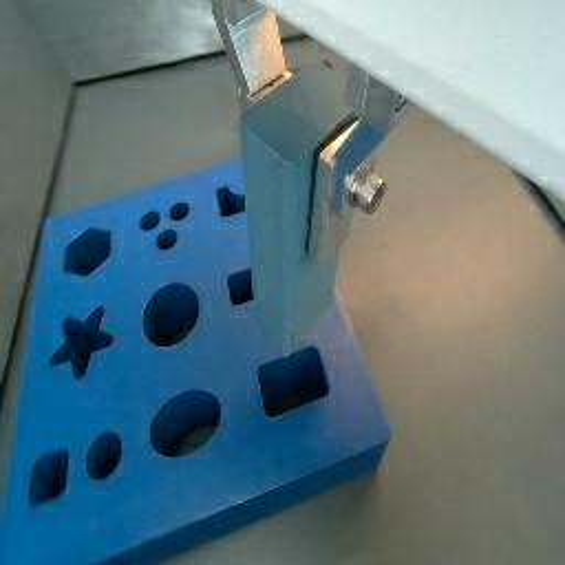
viewer distance to the spot at 532,254:
31.9 centimetres
viewer distance to the spot at 299,299:
16.6 centimetres
viewer distance to the spot at 104,314:
25.9 centimetres
viewer distance to the spot at 528,400:
25.8 centimetres
viewer distance to the spot at 224,338:
24.3 centimetres
